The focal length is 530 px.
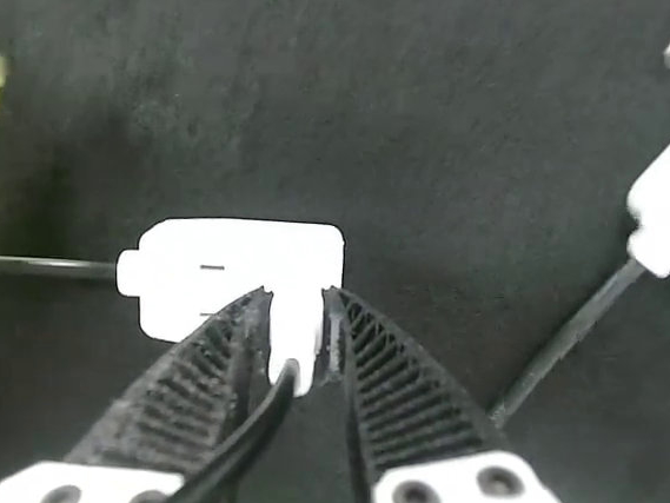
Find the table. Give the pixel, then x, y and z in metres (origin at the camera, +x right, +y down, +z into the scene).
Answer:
[370,104], at (0.009, -0.037, 0.132)

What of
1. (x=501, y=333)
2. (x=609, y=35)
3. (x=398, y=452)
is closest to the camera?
(x=398, y=452)

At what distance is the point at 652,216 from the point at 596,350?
4.0cm

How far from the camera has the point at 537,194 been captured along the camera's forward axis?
13.6 cm

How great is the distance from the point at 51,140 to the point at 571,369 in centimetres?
15.1

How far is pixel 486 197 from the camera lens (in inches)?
5.39

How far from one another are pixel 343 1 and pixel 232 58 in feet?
0.098

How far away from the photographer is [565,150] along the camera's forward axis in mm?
133

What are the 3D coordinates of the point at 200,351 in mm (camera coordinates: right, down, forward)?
(-27, 20, 107)

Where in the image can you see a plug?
[230, 263]

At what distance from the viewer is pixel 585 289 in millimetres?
142

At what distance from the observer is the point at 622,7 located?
124 mm

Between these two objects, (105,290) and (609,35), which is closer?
(609,35)

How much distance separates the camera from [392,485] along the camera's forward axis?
7.8 centimetres

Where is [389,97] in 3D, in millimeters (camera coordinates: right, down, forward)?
(13, -38, 131)

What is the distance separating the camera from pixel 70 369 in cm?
15.6

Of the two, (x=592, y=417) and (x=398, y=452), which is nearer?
(x=398, y=452)

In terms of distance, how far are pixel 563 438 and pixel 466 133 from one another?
91mm

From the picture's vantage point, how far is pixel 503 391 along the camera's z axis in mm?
151
